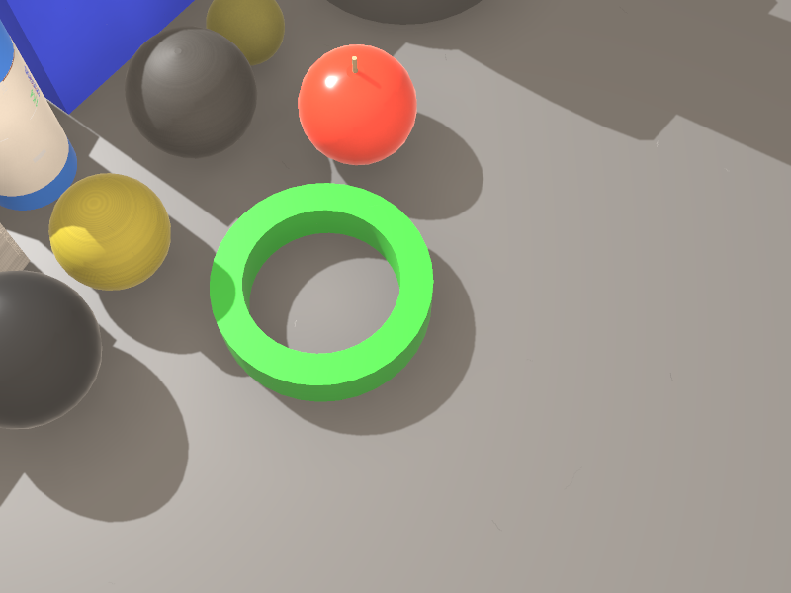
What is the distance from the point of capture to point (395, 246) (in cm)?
46.3

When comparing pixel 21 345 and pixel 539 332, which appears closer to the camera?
pixel 21 345

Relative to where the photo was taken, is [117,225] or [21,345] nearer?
[21,345]

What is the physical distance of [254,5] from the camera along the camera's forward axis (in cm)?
50.3

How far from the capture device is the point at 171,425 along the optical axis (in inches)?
17.76

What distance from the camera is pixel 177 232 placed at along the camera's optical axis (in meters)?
0.49

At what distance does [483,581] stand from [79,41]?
339 millimetres

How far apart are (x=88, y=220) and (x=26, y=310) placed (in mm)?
54

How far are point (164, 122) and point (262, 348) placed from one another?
0.12 metres

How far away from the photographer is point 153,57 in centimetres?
46.0

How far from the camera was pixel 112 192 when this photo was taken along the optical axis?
1.444 feet

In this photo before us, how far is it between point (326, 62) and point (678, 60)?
0.20 metres

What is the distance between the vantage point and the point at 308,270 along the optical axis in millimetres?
484

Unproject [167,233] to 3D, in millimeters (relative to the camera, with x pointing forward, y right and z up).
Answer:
(459, -110, 30)

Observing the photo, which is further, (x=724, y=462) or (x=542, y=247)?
(x=542, y=247)

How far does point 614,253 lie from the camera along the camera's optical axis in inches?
19.19

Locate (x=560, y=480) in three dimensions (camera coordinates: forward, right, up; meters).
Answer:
(0.439, 0.076, -0.085)

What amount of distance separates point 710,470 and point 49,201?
1.173ft

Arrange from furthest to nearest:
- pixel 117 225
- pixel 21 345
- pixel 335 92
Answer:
pixel 335 92
pixel 117 225
pixel 21 345

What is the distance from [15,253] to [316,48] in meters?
0.20

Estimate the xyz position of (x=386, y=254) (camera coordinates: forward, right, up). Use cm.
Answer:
(48.1, -0.5, 2.1)

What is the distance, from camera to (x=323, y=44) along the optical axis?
543 millimetres

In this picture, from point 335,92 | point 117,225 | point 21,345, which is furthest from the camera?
point 335,92
